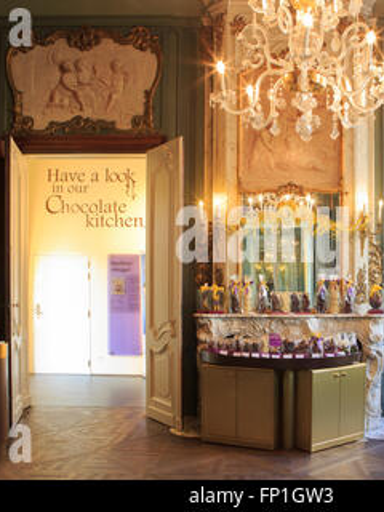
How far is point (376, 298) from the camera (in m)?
5.74
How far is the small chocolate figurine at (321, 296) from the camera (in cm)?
577.0
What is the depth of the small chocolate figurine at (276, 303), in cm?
578.1
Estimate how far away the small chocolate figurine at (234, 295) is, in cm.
570.7
